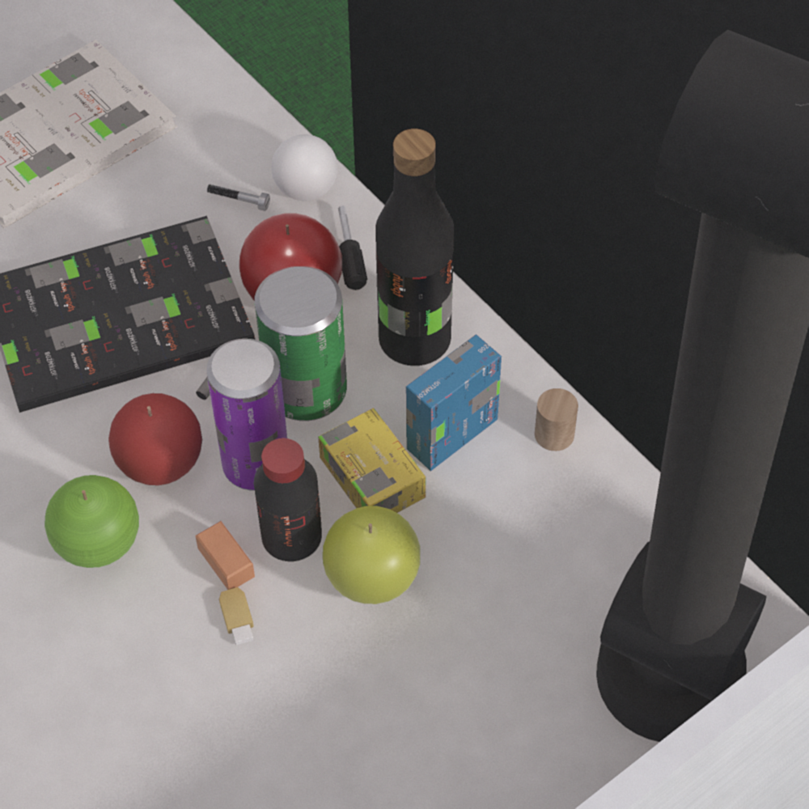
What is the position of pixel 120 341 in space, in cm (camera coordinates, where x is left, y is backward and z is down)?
(23.1, -148.7, -5.1)

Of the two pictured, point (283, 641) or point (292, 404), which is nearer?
point (283, 641)

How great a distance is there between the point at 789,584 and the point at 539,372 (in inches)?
30.36

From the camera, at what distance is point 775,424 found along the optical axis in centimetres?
98.1

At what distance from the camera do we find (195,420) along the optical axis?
1.400 m

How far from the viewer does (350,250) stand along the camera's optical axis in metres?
1.531

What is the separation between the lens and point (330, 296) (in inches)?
54.05

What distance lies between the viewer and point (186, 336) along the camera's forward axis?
149.0 cm

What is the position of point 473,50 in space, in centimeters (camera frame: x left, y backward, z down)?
(-7.8, -206.9, -40.0)

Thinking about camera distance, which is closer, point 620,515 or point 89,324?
point 620,515

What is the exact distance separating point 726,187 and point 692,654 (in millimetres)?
495

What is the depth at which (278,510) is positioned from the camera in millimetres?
1323

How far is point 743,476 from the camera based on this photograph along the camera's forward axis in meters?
1.016

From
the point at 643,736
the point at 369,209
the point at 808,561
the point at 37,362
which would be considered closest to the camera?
the point at 643,736

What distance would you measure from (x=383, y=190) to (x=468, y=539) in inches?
45.29

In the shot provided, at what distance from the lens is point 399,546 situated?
1.320 m

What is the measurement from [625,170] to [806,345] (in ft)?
0.897
